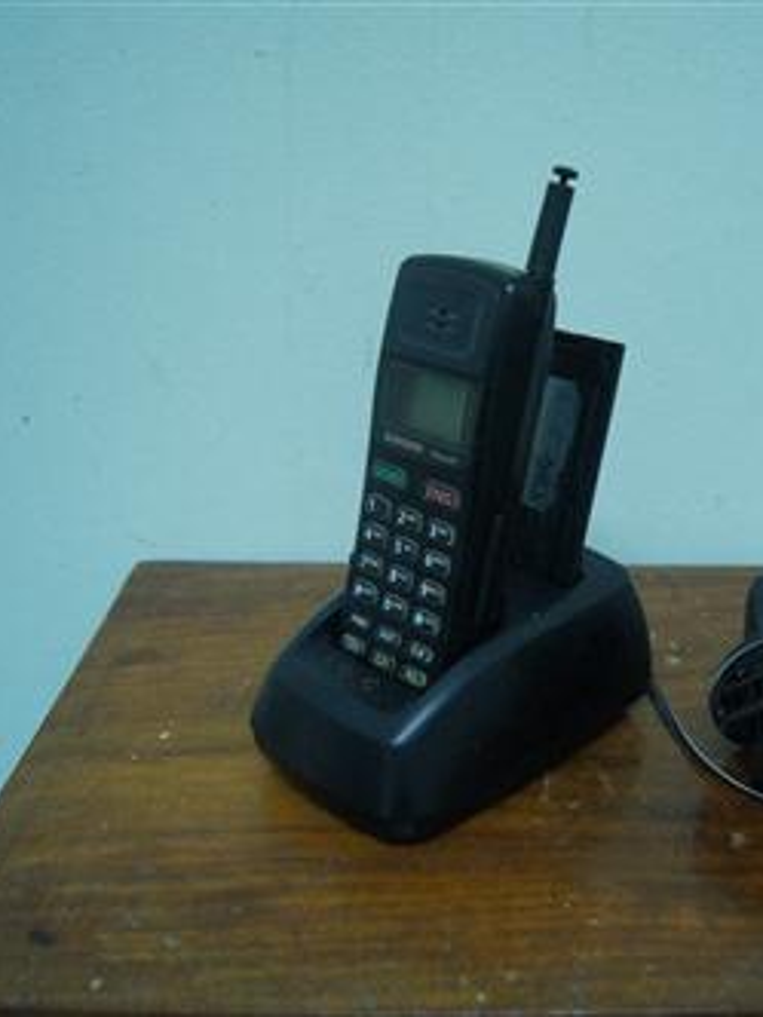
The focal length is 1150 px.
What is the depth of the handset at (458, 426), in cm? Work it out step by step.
Edges: (553, 171), (467, 649)
True size: about 15.9 cm
Apparent size = sqrt((553 - 467)^2 + (649 - 171)^2) = 486 px
Distance = focal length * true size / apparent size = 1150 * 15.9 / 486 = 37.6 cm
